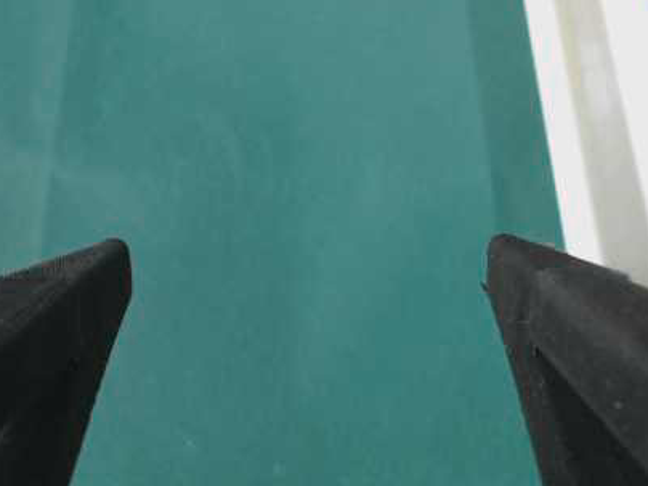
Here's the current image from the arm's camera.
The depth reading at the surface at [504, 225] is 36 cm.
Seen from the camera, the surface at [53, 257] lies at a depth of 35 cm.
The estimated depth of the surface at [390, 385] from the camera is 33 cm.
